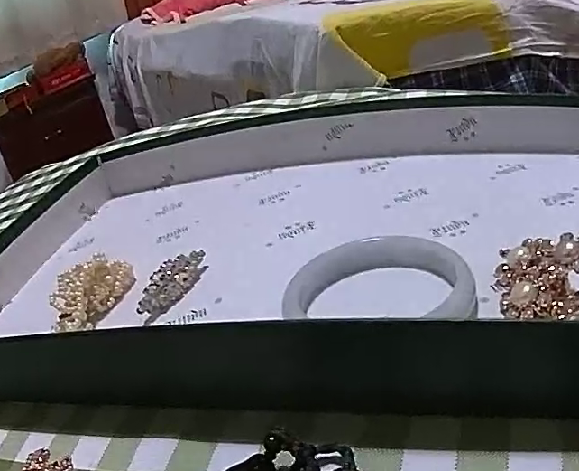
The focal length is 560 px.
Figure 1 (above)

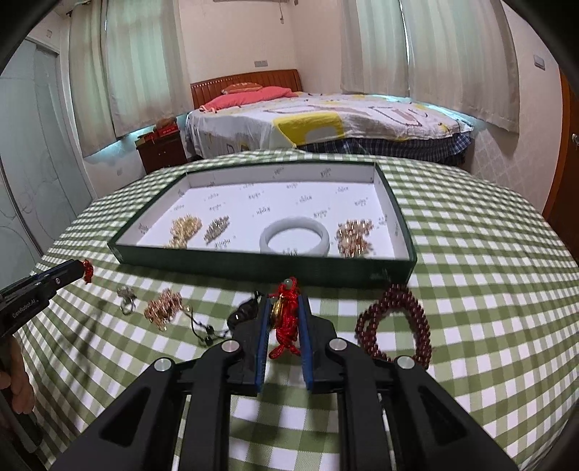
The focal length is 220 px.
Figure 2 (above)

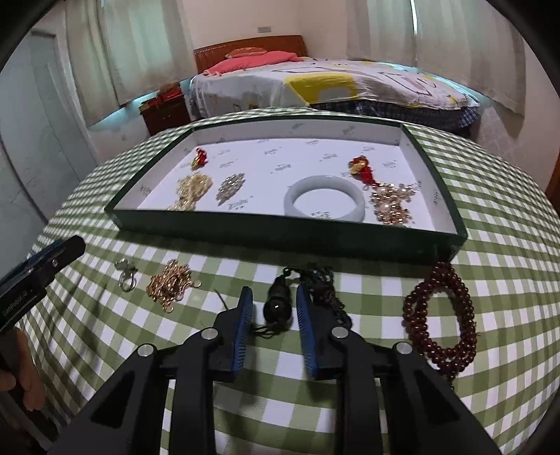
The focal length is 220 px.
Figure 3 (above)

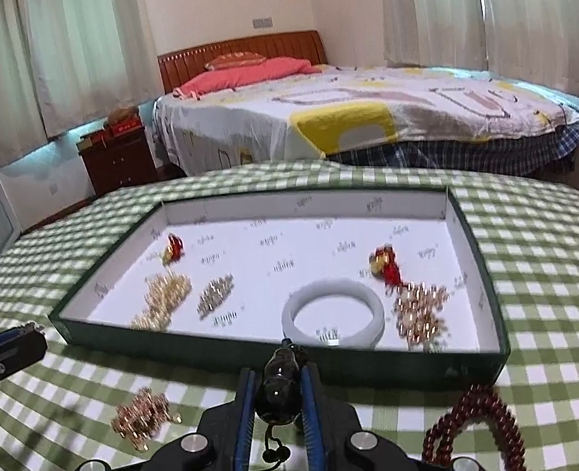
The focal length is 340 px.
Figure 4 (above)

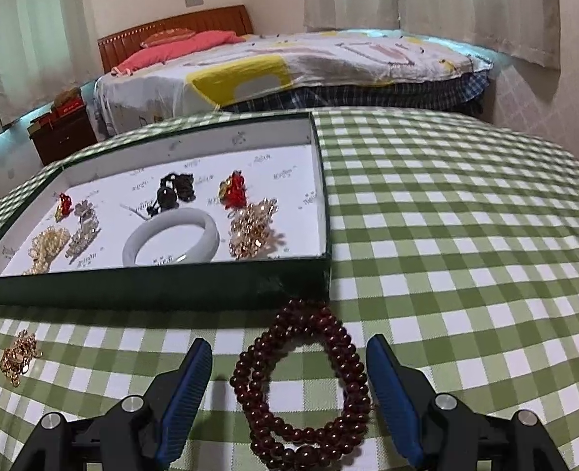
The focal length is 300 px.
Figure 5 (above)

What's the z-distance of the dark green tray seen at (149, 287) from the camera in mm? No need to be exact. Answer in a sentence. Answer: The z-distance from the camera to the dark green tray seen at (149, 287) is 143 millimetres.
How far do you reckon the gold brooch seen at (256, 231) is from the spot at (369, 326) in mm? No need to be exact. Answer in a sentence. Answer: Measured in 3D, the distance from the gold brooch seen at (256, 231) to the spot at (369, 326) is 88 millimetres.
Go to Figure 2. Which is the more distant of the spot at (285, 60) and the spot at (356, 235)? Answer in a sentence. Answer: Between the spot at (285, 60) and the spot at (356, 235), the one lying at greater depth is the spot at (285, 60).
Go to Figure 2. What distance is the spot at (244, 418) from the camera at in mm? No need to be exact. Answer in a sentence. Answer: The estimated depth of the spot at (244, 418) from the camera is 108 millimetres.
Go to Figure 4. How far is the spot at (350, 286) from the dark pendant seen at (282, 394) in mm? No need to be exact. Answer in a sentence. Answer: From the spot at (350, 286) to the dark pendant seen at (282, 394) it is 147 millimetres.
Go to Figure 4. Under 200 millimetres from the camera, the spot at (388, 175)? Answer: No
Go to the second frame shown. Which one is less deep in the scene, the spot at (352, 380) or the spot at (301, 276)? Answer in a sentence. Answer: Weighing the spot at (352, 380) against the spot at (301, 276) for camera distance, the nearer is the spot at (352, 380).
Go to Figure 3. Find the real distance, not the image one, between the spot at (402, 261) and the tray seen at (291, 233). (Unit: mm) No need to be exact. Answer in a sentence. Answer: The straight-line distance between the spot at (402, 261) and the tray seen at (291, 233) is 84 millimetres.
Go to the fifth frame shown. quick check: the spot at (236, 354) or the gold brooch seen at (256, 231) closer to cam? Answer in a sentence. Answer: Between the spot at (236, 354) and the gold brooch seen at (256, 231), the one that comes first in depth is the spot at (236, 354).
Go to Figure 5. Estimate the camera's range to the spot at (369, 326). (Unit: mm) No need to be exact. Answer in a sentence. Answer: The distance from the camera to the spot at (369, 326) is 139 millimetres.
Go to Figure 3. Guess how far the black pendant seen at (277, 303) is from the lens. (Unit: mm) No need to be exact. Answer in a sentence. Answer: The range from the camera to the black pendant seen at (277, 303) is 115 millimetres.
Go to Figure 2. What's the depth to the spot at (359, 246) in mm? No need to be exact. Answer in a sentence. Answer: The camera sees the spot at (359, 246) at a depth of 201 millimetres.
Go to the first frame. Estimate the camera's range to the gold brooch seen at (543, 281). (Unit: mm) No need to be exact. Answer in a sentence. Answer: From the lens, the gold brooch seen at (543, 281) is about 172 millimetres away.
